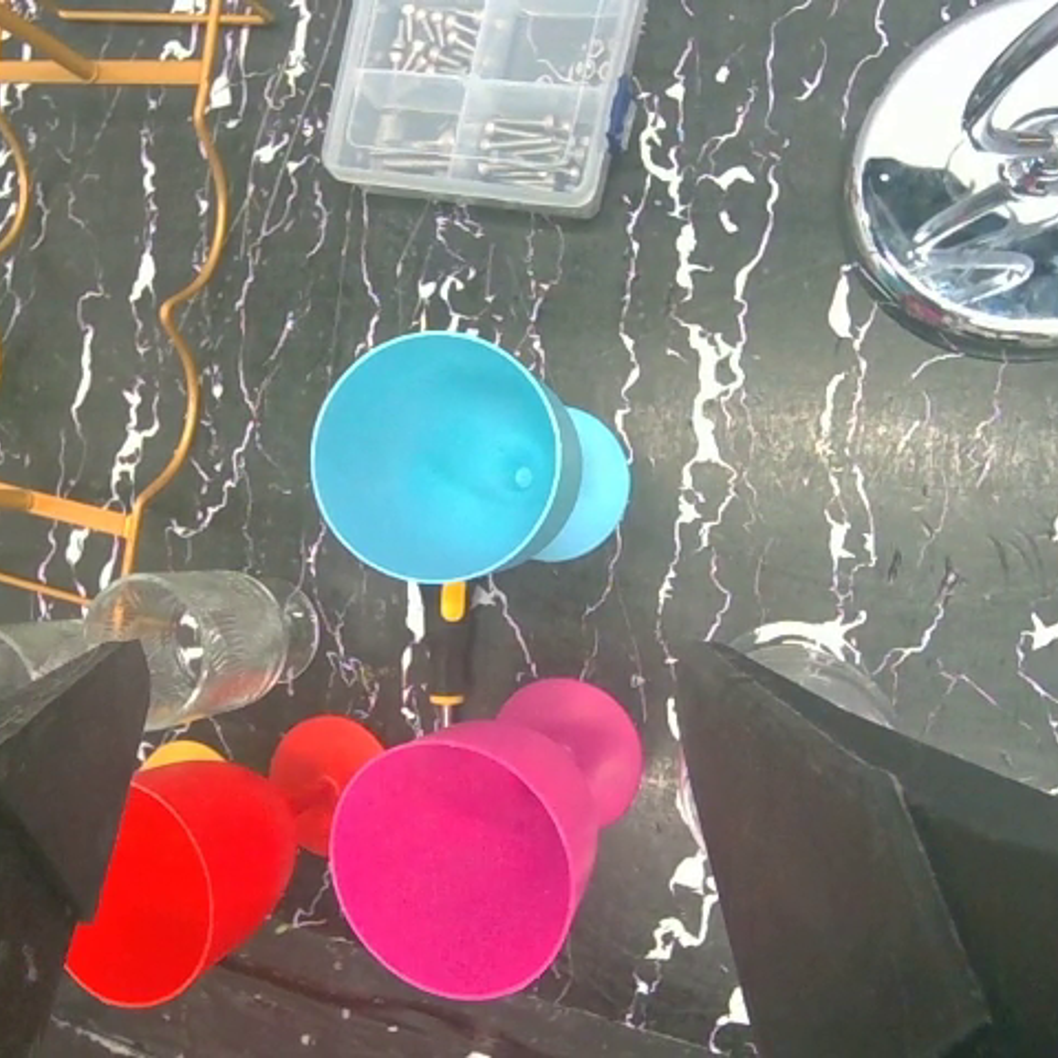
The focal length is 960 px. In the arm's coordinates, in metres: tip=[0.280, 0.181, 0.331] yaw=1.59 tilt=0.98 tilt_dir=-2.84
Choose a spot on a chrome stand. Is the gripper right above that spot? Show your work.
Chrome stand: at (1054, 181)
Going straight down, the gripper lands at: (664, 604)
Error right in the picture ≈ 0.157 m
Error up in the picture ≈ 0.166 m
Picture right, in the arm's axes = (cos(yaw), sin(yaw)) = (cos(1.59), sin(1.59)) = (-0.019, 1.000)
Picture up, in the arm's axes = (-sin(yaw), cos(yaw)) = (-1.000, -0.019)
Move = error right · picture right + error up · picture up = 0.157 · (-0.019, 1.000) + 0.166 · (-1.000, -0.019) = (-0.169, 0.154) m
New position = tip + move = (0.280, 0.181) + (-0.169, 0.154) = (0.111, 0.335) m
Distance to move = √((-0.169)² + 0.154²) = 0.229 m
Lined up (within 0.02 m)? 0.229 ≥ 0.02, so no
